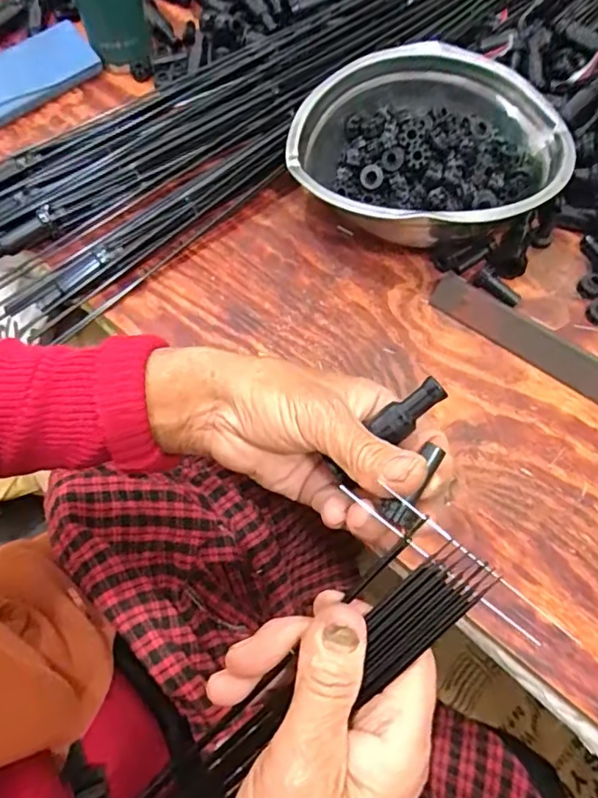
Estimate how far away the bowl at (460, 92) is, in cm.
44.7
